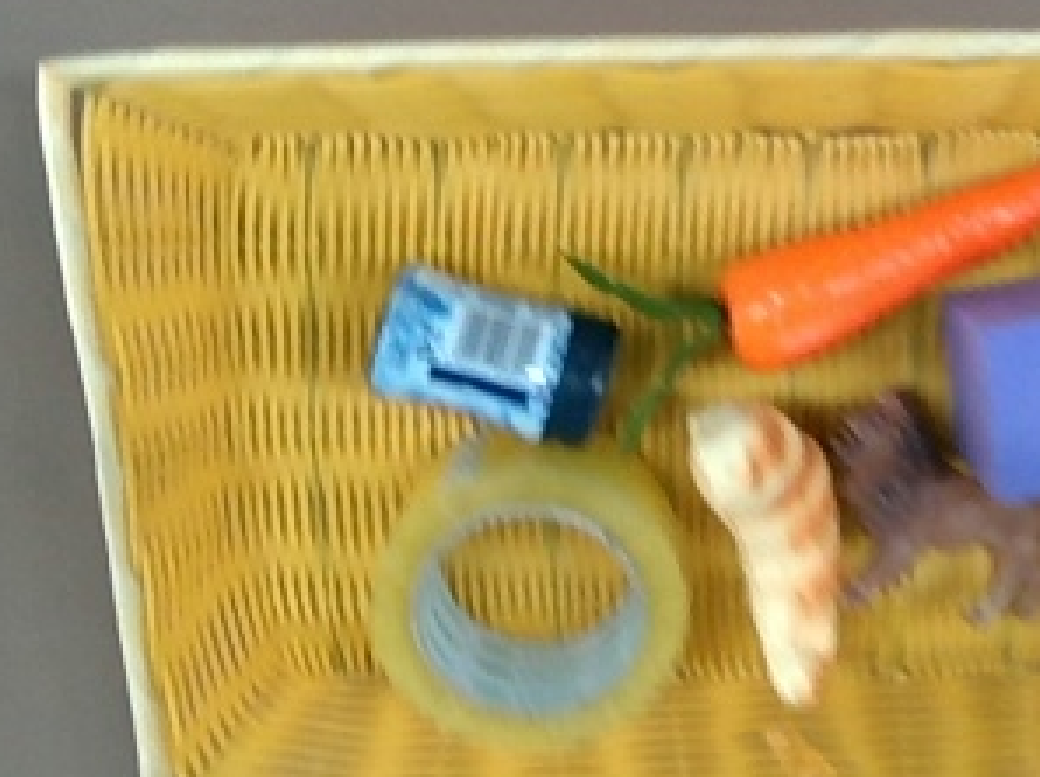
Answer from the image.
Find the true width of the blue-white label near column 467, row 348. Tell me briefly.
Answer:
To fit around the blue-white label near column 467, row 348, the fingers should spread 1.6 inches.
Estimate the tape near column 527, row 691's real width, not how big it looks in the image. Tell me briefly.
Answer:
The estimated width of the tape near column 527, row 691 is 4.2 inches.
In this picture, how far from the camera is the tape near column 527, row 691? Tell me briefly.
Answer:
The tape near column 527, row 691 appears at a camera distance of 19.5 inches.
